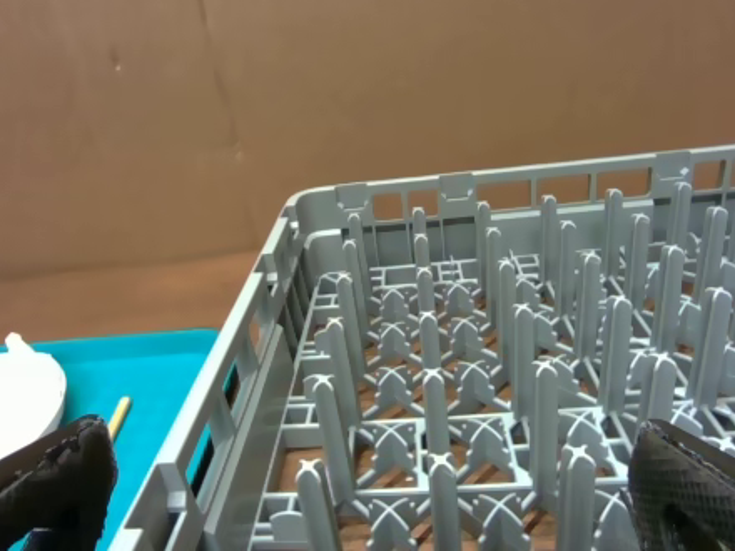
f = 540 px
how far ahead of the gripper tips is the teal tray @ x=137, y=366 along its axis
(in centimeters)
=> 29.4 centimeters
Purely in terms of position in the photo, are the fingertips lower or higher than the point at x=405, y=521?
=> higher
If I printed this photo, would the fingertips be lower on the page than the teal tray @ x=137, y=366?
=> yes
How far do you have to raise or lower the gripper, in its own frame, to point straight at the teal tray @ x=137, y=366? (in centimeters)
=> down by 20.4 centimeters
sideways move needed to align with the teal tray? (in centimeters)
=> left by 19.4 centimeters
